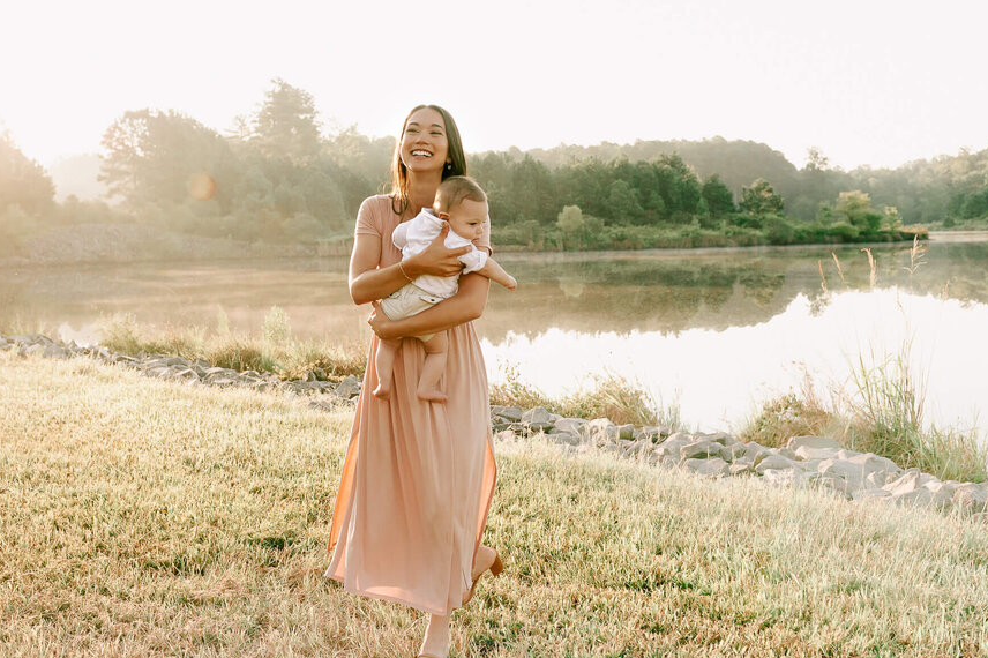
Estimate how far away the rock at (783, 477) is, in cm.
526.6
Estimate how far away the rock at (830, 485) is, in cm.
510.5
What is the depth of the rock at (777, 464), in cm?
569.5
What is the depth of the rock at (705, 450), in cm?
605.5
